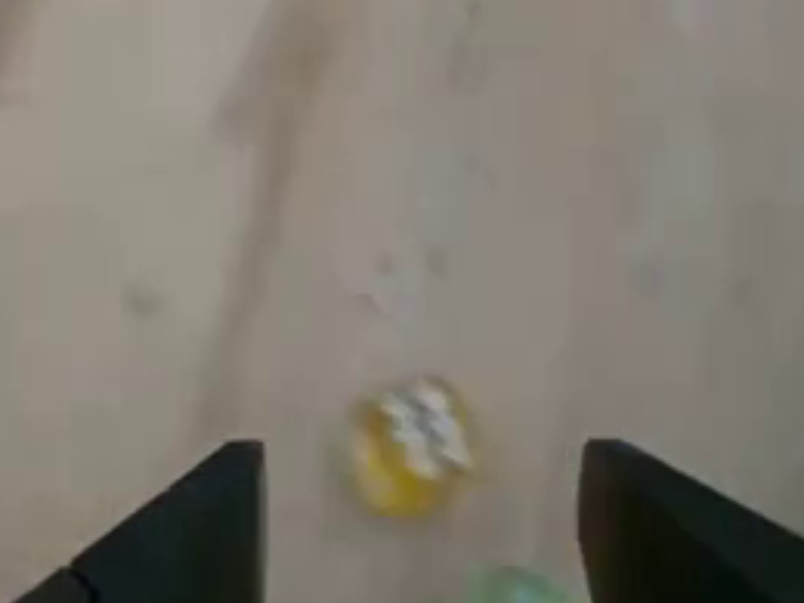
Would you mind estimating how wide the tiny yellow die is?
roughly 1.9 cm

